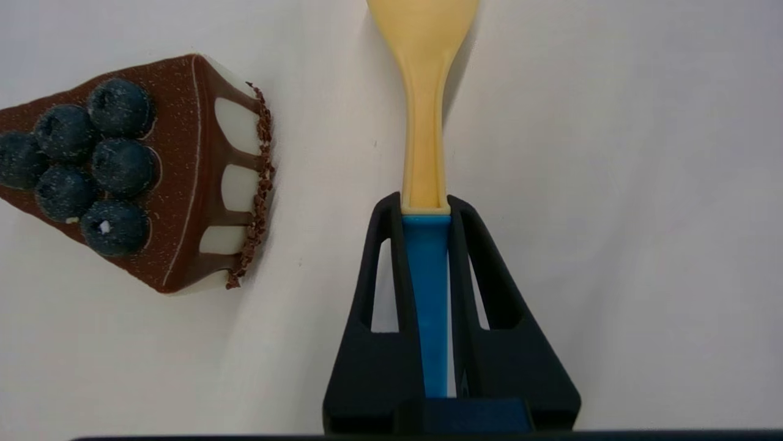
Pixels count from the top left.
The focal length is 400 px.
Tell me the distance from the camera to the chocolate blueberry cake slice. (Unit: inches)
Roughly 4.4 in

